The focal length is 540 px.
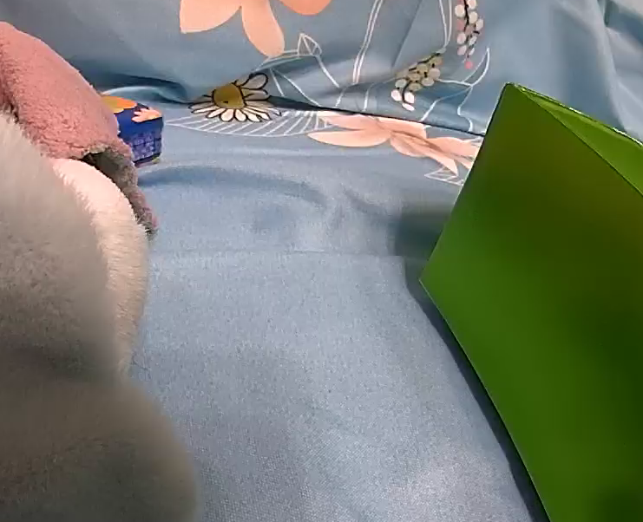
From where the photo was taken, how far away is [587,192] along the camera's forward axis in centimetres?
11.0

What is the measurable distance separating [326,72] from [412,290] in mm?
163

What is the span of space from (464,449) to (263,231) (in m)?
0.096

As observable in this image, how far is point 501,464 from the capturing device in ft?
0.420

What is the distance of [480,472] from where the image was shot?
0.409 feet

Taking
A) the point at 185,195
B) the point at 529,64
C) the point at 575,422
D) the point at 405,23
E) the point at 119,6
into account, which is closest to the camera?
the point at 575,422

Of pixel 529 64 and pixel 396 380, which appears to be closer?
pixel 396 380

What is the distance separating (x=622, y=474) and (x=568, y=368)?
27 millimetres

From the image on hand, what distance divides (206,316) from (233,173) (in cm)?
7.7

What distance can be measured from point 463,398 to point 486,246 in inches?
1.63

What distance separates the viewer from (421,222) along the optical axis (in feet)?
0.648

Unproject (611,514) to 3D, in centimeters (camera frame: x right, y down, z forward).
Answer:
(6.8, 4.8, 9.7)

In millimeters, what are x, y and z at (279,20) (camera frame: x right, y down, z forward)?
(-13, -125, 258)

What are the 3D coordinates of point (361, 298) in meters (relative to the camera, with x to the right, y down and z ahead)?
(0.012, 0.011, 0.165)

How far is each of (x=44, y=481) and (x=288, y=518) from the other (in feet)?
0.205

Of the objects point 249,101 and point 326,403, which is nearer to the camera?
point 326,403

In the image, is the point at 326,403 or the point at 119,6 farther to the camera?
the point at 119,6

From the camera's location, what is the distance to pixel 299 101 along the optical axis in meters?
0.303

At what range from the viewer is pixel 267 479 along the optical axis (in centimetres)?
11.0

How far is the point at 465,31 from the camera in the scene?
289mm

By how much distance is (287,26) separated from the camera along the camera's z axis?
26.0 cm

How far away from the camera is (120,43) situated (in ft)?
0.810

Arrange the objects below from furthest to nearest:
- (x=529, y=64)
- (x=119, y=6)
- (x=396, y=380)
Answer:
(x=529, y=64), (x=119, y=6), (x=396, y=380)
